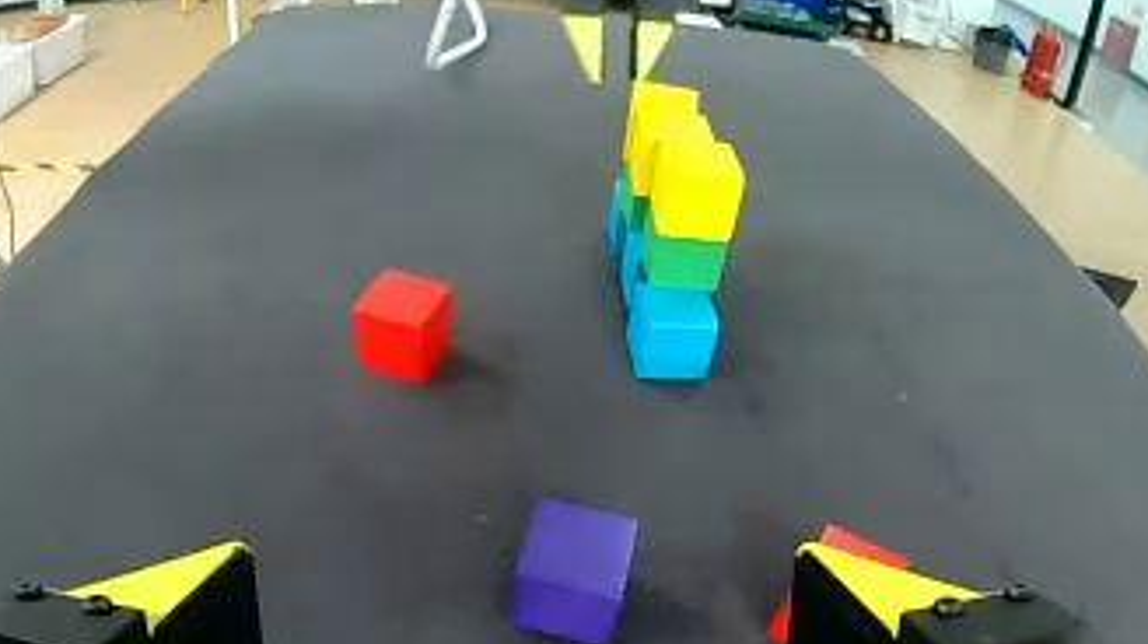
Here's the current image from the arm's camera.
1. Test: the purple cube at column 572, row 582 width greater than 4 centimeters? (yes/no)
no
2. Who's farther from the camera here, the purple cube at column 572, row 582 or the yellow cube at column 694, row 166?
For the purple cube at column 572, row 582 versus the yellow cube at column 694, row 166, the deeper object is the yellow cube.
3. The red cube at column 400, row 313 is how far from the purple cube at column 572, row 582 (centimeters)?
The Euclidean distance from the purple cube at column 572, row 582 to the red cube at column 400, row 313 measures 13.2 centimeters.
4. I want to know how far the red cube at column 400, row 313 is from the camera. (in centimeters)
The estimated depth of the red cube at column 400, row 313 from the camera is 28.0 centimeters.
